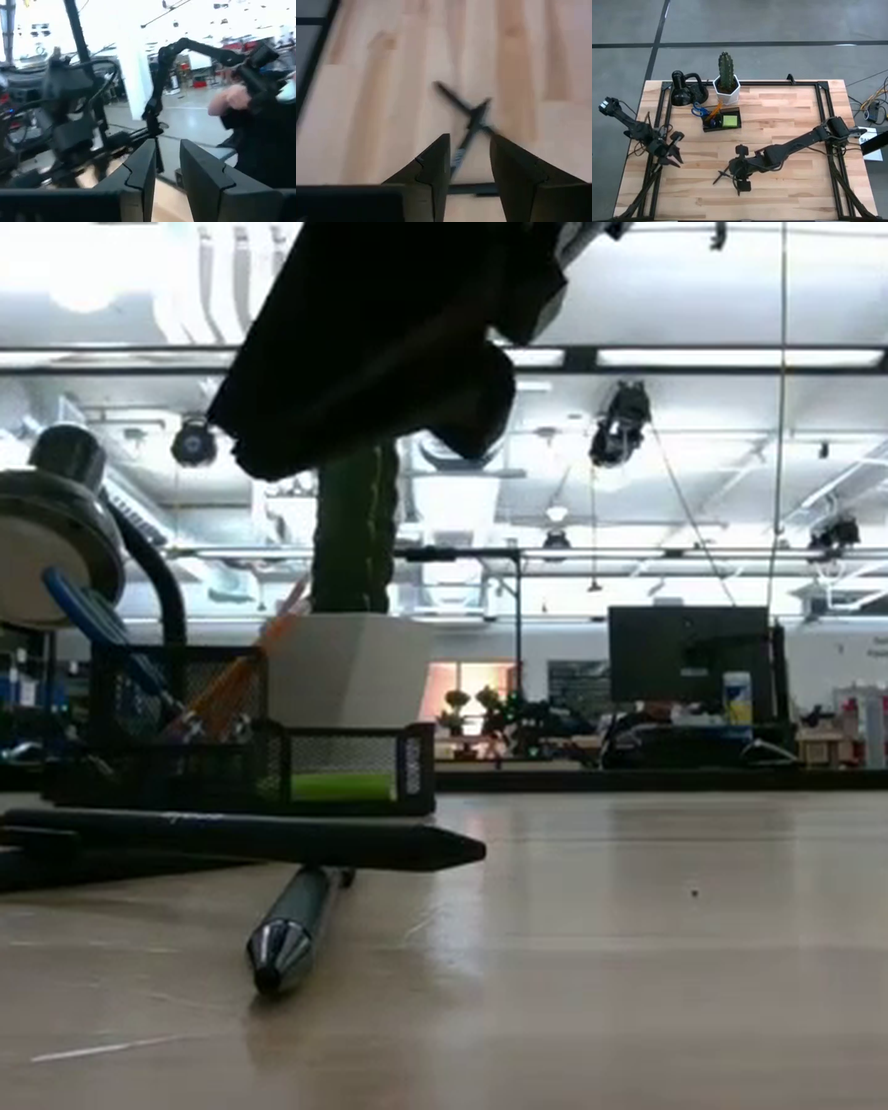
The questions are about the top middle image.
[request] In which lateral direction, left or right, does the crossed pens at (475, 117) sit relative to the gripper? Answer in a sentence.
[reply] To line up with the crossed pens at (475, 117), the gripper must shift right.
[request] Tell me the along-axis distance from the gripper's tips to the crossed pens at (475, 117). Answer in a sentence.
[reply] The crossed pens at (475, 117) lie ahead of the gripper tips, along the gripper axis, by 103 millimeters.
